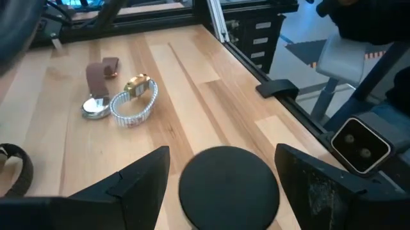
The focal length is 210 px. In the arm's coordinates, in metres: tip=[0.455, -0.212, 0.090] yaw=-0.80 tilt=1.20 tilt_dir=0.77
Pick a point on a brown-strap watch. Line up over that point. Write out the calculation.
Brown-strap watch: at (99, 96)
Going straight down, the gripper lands at: (219, 226)
Gap right in the picture ≈ -0.154 m
Gap up in the picture ≈ 0.158 m
Picture right, in the arm's axes = (cos(yaw), sin(yaw)) = (cos(-0.80), sin(-0.80)) = (0.697, -0.717)
Picture up, in the arm's axes = (-sin(yaw), cos(yaw)) = (0.717, 0.697)
Move = gap right · picture right + gap up · picture up = -0.154 · (0.697, -0.717) + 0.158 · (0.717, 0.697) = (0.006, 0.221) m
New position = tip + move = (0.455, -0.212) + (0.006, 0.221) = (0.461, 0.009) m
Distance to move = √(0.006² + 0.221²) = 0.221 m
Lined up before moving (within 0.02 m)? 0.221 ≥ 0.02, so no
